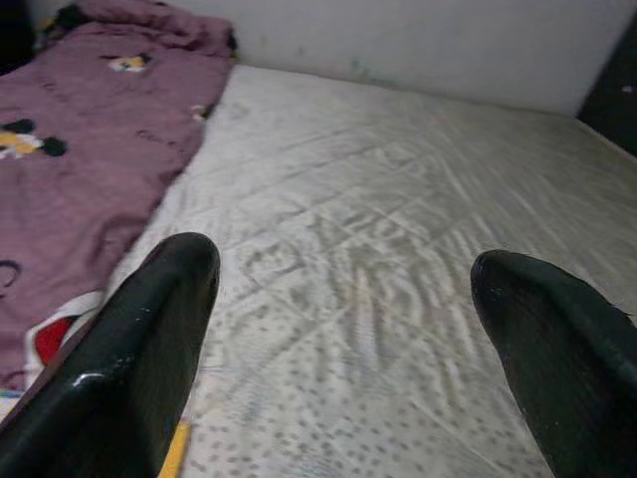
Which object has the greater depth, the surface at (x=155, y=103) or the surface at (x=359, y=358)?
The surface at (x=155, y=103).
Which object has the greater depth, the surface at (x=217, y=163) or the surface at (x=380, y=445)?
The surface at (x=217, y=163).
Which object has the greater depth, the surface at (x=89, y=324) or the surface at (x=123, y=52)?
The surface at (x=123, y=52).
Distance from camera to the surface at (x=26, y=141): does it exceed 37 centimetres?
Yes.
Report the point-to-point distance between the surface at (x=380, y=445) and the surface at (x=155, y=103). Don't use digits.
Eighty centimetres.
